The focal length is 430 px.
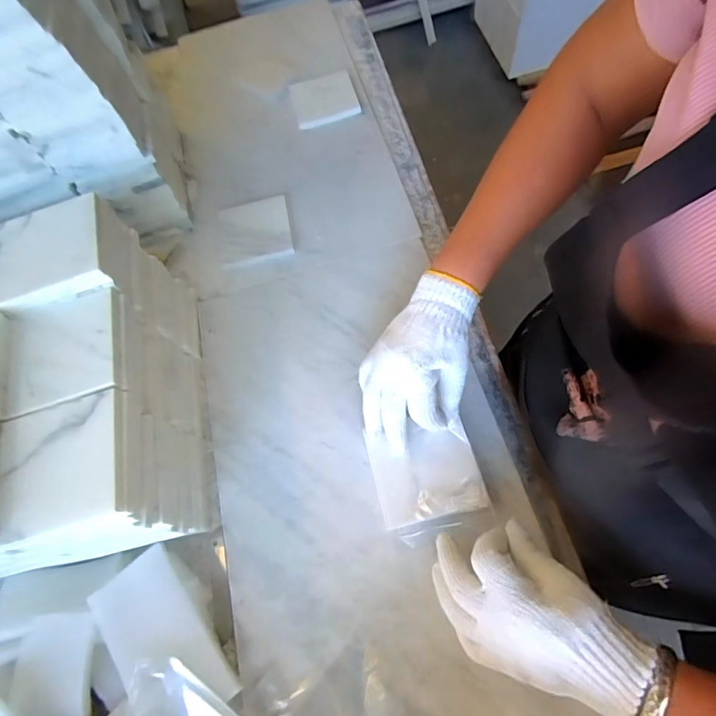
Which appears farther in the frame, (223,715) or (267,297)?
(267,297)

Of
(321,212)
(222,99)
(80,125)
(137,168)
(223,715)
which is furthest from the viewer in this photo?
(222,99)

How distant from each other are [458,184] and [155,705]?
1771 millimetres

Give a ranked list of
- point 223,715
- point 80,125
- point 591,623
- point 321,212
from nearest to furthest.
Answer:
point 591,623
point 223,715
point 80,125
point 321,212

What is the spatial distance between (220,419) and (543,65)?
1917 mm

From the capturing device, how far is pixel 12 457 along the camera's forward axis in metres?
0.335

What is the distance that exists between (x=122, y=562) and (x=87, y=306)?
0.238 metres

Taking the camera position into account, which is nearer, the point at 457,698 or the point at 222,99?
the point at 457,698

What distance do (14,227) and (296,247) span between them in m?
0.295

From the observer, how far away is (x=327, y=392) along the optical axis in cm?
48.9

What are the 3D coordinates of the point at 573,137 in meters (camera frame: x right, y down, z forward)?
(0.168, -0.172, 0.335)

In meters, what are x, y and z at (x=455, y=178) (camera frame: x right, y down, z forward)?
(0.393, -0.722, 1.731)

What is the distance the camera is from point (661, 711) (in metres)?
0.267

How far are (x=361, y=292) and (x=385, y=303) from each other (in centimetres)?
3.6

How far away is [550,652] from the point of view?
299 mm

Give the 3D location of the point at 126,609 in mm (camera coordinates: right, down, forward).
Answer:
(-206, 224, 384)

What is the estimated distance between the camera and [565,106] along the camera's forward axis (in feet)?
1.090

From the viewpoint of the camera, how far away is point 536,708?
0.359 m

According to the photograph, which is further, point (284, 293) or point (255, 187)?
point (255, 187)

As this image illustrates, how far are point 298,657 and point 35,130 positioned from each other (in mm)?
569

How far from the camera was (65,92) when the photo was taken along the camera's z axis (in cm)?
41.0

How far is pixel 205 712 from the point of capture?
35.4 centimetres

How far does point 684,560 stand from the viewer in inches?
11.68
